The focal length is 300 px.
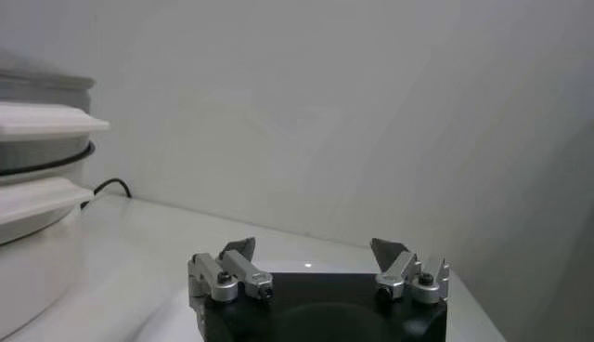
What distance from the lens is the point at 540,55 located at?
18.20 inches

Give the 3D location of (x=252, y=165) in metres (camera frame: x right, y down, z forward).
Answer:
(-0.087, -0.012, 0.557)

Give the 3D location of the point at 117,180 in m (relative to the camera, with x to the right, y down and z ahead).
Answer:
(-0.349, 0.016, 0.576)

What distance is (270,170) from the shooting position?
0.554 m

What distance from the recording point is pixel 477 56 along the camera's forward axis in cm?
47.5

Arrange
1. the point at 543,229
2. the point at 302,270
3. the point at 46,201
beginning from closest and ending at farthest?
the point at 46,201, the point at 302,270, the point at 543,229

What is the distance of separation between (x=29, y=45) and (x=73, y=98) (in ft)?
1.554

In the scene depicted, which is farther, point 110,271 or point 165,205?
point 165,205

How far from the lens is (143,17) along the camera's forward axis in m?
0.536

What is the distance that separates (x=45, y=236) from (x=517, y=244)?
2.149 feet

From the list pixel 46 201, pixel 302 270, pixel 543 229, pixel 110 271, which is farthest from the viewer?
pixel 543 229

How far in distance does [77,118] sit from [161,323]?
0.197 meters

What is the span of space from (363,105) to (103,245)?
446mm

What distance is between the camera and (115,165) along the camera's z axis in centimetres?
59.0

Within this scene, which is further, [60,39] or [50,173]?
[60,39]

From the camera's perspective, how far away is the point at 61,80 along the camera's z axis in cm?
24.1

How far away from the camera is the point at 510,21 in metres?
0.460

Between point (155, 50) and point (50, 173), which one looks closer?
point (50, 173)

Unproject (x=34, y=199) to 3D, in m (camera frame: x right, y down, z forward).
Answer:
(-0.191, 0.019, 0.217)

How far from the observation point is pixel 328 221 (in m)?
0.558

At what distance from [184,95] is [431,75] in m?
0.428

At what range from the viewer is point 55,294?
0.289 metres

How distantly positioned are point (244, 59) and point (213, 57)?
0.058m
